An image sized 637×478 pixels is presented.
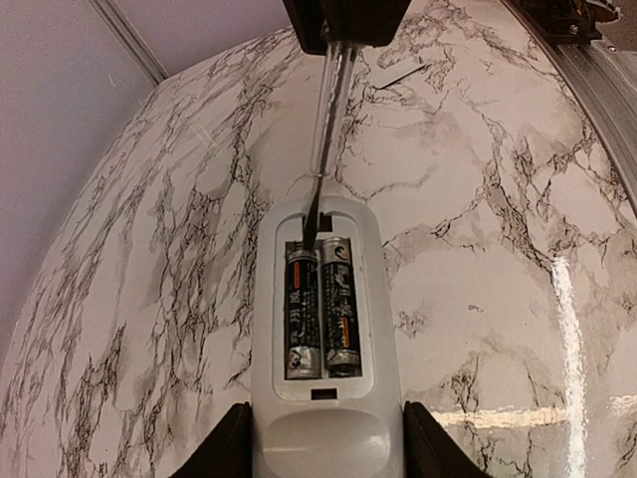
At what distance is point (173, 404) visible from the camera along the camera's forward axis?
0.193 metres

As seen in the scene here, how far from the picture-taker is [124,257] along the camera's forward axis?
0.307 m

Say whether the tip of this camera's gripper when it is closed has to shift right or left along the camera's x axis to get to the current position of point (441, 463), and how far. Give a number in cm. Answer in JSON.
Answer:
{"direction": "right", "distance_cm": 2.6}

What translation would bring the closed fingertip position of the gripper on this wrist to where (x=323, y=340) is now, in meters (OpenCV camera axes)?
(-0.001, -0.026, 0.000)

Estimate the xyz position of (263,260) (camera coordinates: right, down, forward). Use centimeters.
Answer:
(-2.0, 0.5, 11.0)

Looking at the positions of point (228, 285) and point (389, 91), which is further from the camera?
point (389, 91)

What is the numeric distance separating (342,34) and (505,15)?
40.4 centimetres

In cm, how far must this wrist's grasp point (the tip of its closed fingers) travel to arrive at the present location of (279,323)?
3.4

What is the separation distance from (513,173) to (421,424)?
0.583 ft

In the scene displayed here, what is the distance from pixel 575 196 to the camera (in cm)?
16.6

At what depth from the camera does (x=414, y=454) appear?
0.250 feet

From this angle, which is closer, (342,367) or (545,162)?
(342,367)

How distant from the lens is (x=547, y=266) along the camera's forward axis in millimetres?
154

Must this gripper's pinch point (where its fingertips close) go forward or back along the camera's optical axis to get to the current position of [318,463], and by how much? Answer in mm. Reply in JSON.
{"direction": "back", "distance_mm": 20}

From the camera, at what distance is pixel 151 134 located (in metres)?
0.465

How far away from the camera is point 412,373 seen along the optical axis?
15.4 cm

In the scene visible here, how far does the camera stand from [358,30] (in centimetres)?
6.6

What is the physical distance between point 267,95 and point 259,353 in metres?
0.357

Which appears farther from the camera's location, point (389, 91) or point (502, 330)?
point (389, 91)

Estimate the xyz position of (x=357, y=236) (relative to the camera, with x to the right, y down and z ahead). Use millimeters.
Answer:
(11, -3, 114)

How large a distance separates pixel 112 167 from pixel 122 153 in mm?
31

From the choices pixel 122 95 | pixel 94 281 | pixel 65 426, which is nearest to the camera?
pixel 65 426

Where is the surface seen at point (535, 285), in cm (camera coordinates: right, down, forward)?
(11.1, 2.0, 15.2)

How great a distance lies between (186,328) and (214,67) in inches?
20.03

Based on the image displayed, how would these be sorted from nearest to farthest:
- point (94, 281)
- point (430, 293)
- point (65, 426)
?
point (430, 293), point (65, 426), point (94, 281)

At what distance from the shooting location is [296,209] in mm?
119

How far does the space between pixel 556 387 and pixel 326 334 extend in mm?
119
